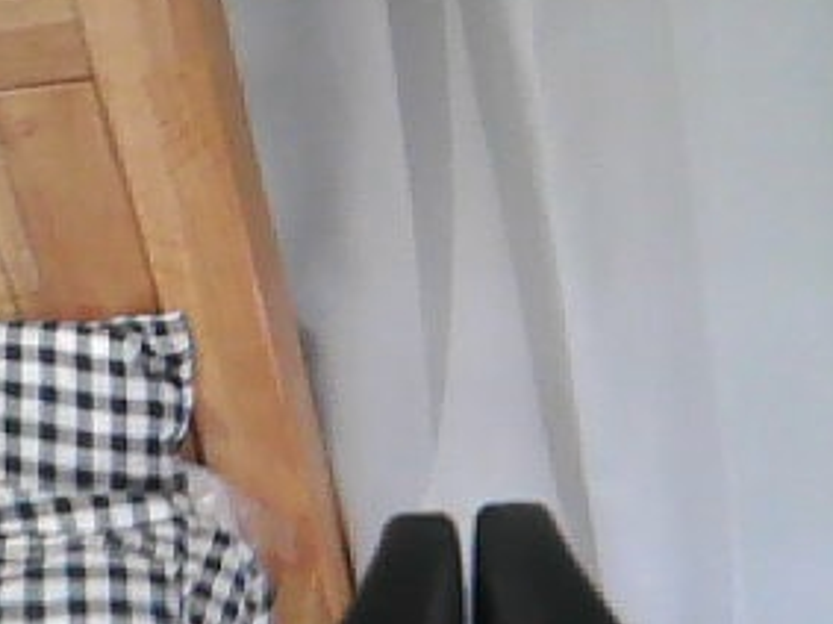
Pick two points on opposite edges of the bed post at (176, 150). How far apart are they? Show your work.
True size ≈ 7.2 cm
Edge pixels: (122, 164), (248, 134)
Size in pixels = √((248 − 122)² + (164 − 134)²) = 130 px
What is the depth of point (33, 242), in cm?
84.5
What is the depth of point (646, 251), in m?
0.907
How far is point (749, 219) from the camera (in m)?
0.915
